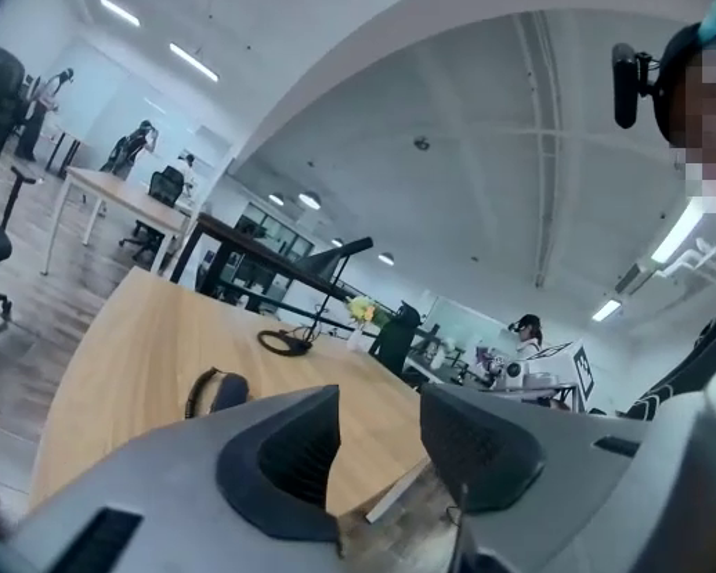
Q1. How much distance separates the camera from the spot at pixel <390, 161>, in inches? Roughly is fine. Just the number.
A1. 130

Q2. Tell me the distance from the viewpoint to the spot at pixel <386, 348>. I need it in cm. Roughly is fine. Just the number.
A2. 140

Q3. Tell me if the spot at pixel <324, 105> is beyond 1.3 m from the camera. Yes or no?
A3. yes

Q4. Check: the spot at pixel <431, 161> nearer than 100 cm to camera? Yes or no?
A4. no

